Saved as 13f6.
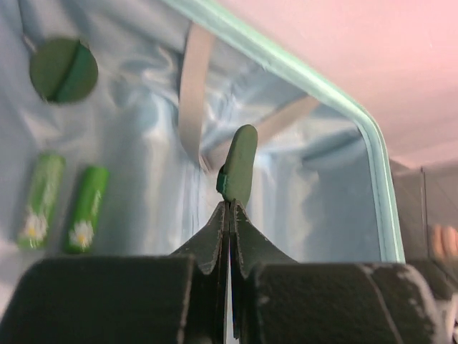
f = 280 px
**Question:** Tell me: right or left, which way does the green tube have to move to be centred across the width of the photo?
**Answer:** Right.

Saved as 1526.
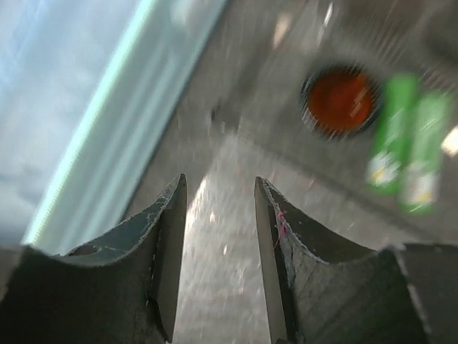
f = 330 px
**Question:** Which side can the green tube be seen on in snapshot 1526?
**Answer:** Right.

